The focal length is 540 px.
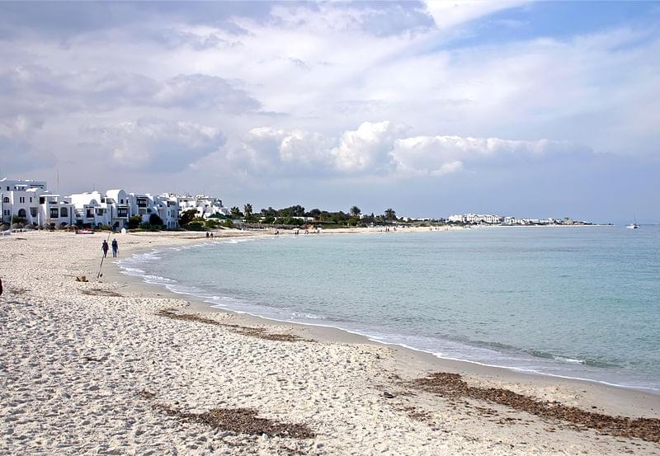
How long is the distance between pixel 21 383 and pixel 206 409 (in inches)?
113

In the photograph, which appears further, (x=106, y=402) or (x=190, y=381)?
(x=190, y=381)

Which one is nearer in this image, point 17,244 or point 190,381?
point 190,381

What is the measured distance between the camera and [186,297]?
73.7 feet

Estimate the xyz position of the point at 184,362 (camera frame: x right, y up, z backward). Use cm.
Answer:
(-291, -269, -1077)

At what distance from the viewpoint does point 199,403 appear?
27.1 ft

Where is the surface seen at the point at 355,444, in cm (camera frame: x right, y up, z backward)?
(34, -283, -702)

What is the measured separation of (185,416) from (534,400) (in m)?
6.23

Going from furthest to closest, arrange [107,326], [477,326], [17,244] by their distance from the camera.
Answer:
1. [17,244]
2. [477,326]
3. [107,326]

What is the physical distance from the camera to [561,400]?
390 inches

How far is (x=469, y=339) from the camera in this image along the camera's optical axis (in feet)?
53.6

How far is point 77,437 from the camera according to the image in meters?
6.47

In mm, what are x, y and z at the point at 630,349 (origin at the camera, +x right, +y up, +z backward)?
(8585, -3462, -15383)

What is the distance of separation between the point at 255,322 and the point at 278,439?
1027 centimetres

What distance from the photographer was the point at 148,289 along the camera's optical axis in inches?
946

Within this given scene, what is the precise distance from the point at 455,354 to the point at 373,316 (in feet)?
21.1

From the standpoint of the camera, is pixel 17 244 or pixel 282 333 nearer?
pixel 282 333

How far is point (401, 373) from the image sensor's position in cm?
1154

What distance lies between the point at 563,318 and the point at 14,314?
18.3m

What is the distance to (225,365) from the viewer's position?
10.8 meters

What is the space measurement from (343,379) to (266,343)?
3.39 metres

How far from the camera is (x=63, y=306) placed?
50.3 ft

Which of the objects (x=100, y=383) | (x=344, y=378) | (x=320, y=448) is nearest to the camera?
(x=320, y=448)
